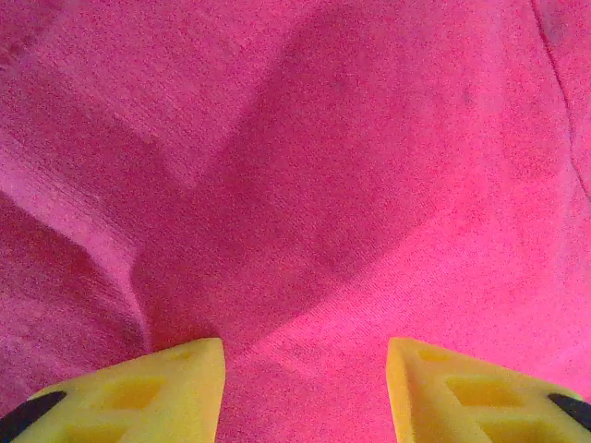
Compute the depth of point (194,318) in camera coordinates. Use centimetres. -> 9.0 centimetres
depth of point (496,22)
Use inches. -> 4.3 inches
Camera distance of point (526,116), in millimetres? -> 127 millimetres
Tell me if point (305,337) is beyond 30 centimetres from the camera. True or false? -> false
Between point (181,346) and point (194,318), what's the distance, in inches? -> 0.3 inches
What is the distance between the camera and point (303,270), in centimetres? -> 10.2 centimetres
